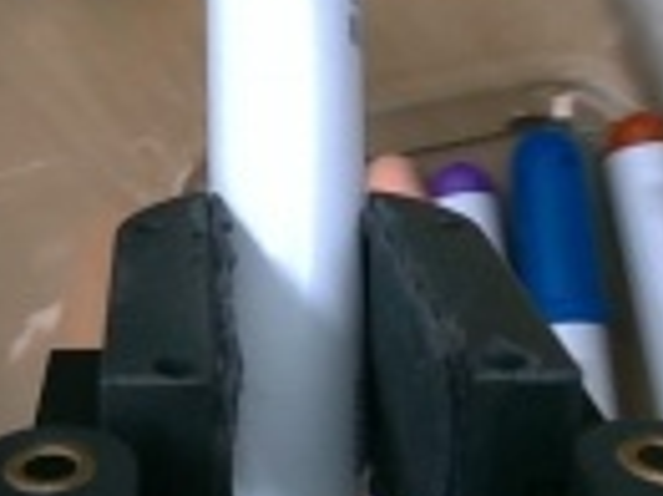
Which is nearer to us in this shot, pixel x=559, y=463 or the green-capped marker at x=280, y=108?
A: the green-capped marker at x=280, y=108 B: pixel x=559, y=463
B
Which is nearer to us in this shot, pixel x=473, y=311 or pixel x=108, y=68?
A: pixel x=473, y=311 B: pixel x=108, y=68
A
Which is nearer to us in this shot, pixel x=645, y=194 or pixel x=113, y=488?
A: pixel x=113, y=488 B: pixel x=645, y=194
A
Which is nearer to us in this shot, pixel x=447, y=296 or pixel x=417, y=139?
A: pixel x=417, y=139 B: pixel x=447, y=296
B
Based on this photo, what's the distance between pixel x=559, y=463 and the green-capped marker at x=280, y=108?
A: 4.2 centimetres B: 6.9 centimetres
A
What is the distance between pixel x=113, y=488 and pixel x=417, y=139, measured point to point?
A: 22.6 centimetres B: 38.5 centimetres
A
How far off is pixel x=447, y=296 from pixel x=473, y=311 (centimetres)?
0.3 centimetres
